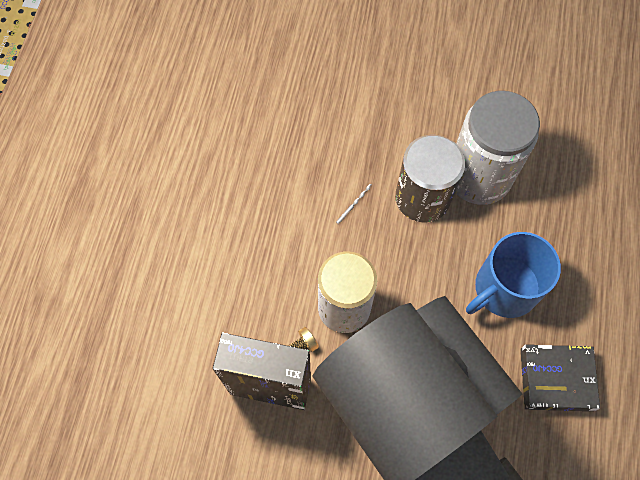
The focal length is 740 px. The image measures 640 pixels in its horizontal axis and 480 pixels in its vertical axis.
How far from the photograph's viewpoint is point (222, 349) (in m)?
0.74

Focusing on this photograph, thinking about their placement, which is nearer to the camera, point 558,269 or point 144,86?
point 558,269

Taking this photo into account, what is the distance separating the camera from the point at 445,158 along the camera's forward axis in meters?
0.88

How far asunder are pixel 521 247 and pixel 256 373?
1.240 ft

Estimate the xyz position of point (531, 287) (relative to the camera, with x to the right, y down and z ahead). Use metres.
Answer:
(0.268, 0.060, 0.933)

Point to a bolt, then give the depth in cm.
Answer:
(305, 340), 88.5 cm

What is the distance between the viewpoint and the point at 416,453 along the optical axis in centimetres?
55.0

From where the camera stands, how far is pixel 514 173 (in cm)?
90.0

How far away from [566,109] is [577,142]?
0.173 feet

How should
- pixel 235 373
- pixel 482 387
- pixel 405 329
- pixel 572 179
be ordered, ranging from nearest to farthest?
pixel 405 329
pixel 482 387
pixel 235 373
pixel 572 179

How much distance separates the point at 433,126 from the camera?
1021 mm

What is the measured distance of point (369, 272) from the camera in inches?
32.13

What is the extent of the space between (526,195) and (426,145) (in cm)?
18.5

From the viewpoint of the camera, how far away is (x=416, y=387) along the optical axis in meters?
0.56

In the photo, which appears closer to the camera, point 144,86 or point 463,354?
point 463,354

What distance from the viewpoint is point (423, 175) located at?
2.861ft

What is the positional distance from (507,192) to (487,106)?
0.15m

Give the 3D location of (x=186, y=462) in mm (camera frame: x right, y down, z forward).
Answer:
(-156, 260, 861)

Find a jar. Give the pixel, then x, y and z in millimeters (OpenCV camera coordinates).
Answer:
(496, 145), at (201, -108, 841)
